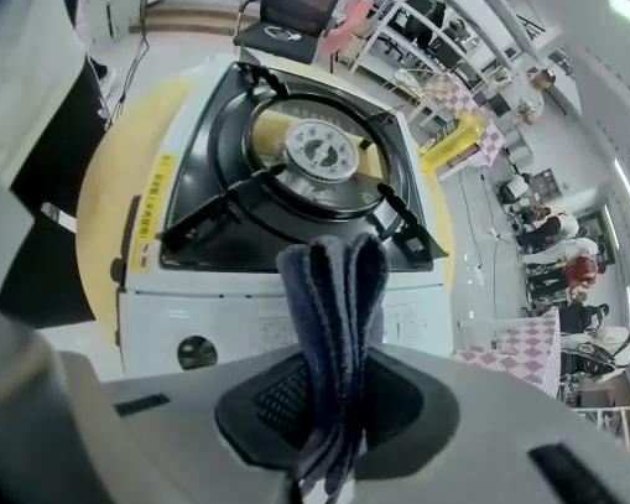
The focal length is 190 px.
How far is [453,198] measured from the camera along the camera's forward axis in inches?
67.33

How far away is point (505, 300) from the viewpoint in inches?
68.65

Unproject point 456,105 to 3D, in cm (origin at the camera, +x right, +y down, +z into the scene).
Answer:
(122.6, -133.0, 111.9)

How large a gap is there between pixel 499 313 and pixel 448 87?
2.613m

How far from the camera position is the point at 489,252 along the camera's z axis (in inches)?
70.80

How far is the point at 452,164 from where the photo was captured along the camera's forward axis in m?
1.857

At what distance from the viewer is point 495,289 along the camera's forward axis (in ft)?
5.506

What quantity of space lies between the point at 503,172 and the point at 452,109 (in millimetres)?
4140

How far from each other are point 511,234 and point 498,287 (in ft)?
5.504

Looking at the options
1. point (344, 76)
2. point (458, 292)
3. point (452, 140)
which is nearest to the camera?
point (452, 140)

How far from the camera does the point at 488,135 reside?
1032 millimetres

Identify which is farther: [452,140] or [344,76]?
[344,76]

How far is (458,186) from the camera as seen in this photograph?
1841 mm

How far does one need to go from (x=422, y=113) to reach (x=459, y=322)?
2.739m

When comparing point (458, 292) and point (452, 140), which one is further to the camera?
point (458, 292)

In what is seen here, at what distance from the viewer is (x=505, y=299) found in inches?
68.69

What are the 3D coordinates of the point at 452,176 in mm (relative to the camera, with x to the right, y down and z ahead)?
(1679, -946, 1839)

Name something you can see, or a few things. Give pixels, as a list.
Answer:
- knob (194,351)
- cloth (336,308)
